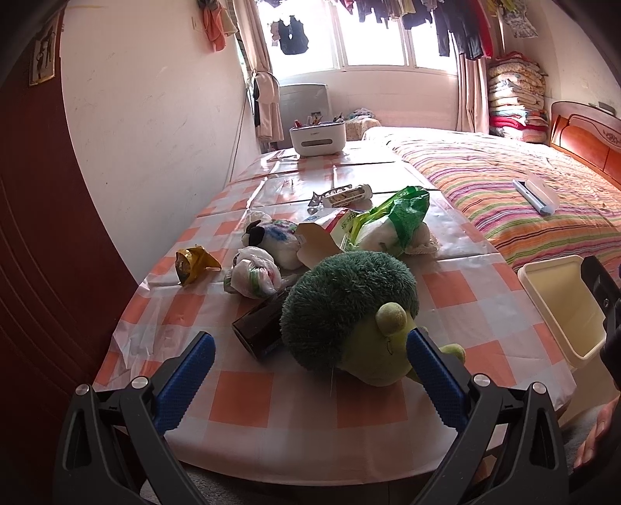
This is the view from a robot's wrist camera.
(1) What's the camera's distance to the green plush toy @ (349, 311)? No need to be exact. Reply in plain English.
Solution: Around 6 in.
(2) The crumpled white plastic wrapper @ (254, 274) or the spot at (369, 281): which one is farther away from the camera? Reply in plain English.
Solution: The crumpled white plastic wrapper @ (254, 274) sits farther back.
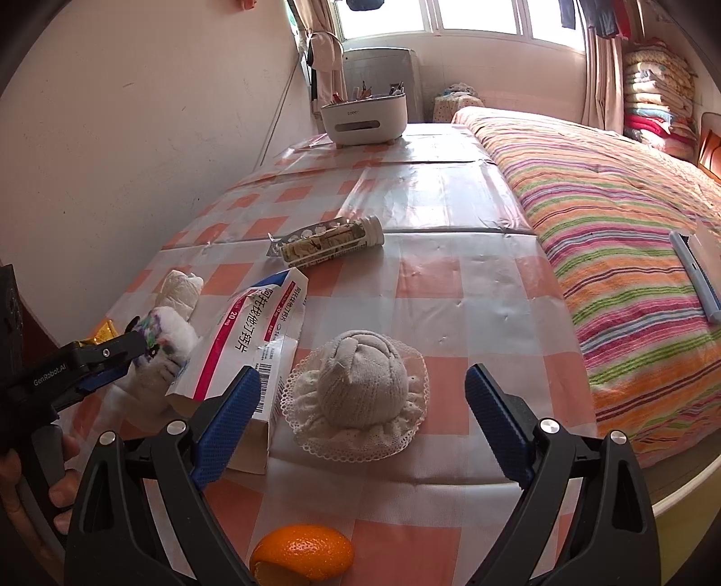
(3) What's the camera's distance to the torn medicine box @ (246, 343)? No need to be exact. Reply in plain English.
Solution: Around 7 in.
